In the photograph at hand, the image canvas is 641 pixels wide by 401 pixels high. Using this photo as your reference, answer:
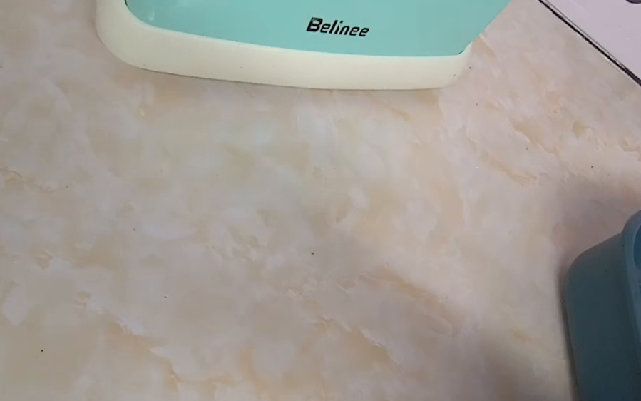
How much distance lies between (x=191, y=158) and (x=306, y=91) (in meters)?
0.104

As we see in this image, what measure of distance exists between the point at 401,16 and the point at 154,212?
192mm

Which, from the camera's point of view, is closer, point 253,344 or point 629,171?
point 253,344

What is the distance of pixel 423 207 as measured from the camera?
0.363 m

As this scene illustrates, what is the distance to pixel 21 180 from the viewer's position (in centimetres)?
26.0

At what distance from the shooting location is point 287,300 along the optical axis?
11.51 inches

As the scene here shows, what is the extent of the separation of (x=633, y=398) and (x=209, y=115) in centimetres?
32.3

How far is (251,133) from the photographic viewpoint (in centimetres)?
32.9

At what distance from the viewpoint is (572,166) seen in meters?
0.448

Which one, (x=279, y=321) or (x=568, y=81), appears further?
(x=568, y=81)

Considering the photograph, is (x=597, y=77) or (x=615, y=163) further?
(x=597, y=77)

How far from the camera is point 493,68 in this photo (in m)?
0.457

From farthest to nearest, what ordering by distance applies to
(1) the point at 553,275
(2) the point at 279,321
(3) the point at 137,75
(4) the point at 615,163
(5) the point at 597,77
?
(5) the point at 597,77 → (4) the point at 615,163 → (1) the point at 553,275 → (3) the point at 137,75 → (2) the point at 279,321

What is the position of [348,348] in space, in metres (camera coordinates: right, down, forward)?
(0.018, 0.088, 0.295)

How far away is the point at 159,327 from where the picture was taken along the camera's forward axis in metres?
0.257

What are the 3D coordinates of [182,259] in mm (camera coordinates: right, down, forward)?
(-81, 33, 277)

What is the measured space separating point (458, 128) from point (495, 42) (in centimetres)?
11.4

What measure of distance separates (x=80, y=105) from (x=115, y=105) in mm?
19

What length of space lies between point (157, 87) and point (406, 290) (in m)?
0.207

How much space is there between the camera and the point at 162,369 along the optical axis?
0.815 ft

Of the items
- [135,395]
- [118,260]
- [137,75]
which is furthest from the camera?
[137,75]

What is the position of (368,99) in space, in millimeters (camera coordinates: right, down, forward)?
(37, -71, 382)

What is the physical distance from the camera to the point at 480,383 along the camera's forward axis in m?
0.322
